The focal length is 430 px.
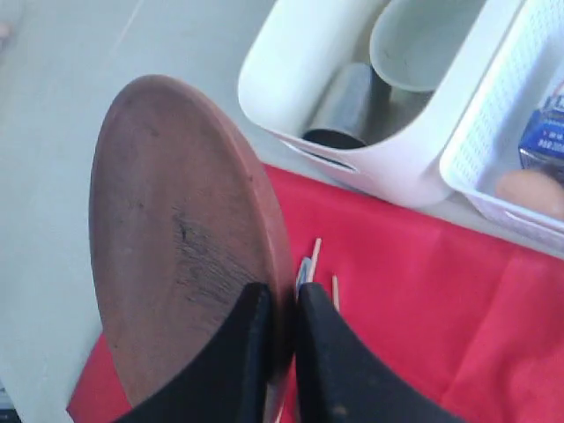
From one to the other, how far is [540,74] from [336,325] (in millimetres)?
367

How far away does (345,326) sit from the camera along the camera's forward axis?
9.2 centimetres

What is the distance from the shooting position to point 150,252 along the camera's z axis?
0.172m

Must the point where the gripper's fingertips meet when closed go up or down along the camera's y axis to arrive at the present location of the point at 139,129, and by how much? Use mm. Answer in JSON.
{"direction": "up", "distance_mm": 58}

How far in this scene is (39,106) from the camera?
0.939m

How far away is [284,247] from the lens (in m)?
0.112

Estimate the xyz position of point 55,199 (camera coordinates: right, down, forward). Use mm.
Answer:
(-396, 10, 771)

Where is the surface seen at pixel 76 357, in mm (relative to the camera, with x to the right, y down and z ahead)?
(-274, 220, 591)

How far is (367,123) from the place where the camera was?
405 mm

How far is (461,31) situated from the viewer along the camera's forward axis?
0.436 metres

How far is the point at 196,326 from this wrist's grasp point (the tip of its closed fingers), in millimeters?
46

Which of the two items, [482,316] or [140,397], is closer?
[140,397]

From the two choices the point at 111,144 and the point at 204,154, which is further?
the point at 111,144

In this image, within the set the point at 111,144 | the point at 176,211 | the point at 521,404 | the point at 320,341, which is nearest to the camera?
the point at 320,341

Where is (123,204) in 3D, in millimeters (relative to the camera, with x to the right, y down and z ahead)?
(-66, 5, 183)

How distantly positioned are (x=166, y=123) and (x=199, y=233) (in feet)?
0.131

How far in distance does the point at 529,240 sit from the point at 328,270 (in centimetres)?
17.1

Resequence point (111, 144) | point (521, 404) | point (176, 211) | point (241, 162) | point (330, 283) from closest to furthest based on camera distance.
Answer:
1. point (241, 162)
2. point (176, 211)
3. point (111, 144)
4. point (521, 404)
5. point (330, 283)

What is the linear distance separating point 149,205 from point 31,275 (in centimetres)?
67.4

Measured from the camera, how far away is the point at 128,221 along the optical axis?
182 mm

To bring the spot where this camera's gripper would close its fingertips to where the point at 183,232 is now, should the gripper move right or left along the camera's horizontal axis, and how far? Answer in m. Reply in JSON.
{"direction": "left", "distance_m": 0.036}

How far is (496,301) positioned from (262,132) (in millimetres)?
325

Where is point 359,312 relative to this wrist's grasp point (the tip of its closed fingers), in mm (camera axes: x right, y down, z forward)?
(70, 72, 268)

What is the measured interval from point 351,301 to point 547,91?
233 mm

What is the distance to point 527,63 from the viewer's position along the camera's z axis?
1.146 ft

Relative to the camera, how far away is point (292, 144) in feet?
1.138
